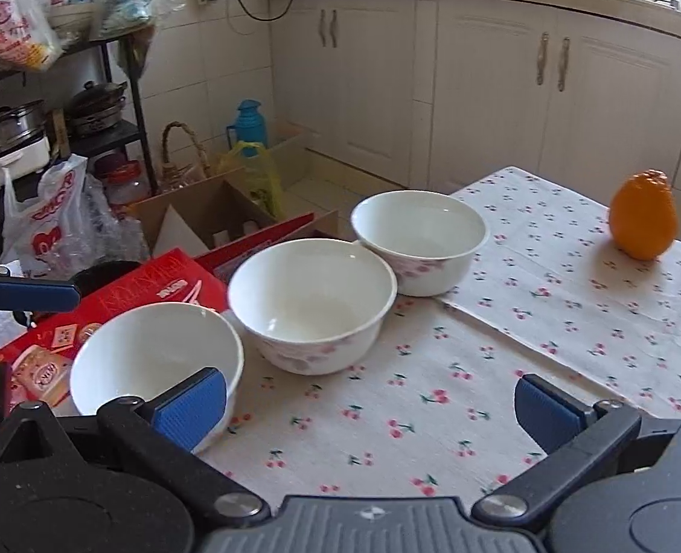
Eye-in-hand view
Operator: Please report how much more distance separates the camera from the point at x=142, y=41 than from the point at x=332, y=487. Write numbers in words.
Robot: eighty-four centimetres
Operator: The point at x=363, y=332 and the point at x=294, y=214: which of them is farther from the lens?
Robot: the point at x=294, y=214
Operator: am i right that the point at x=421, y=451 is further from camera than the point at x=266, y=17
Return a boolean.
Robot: false
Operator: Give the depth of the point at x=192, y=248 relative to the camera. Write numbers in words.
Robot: eighty-eight centimetres
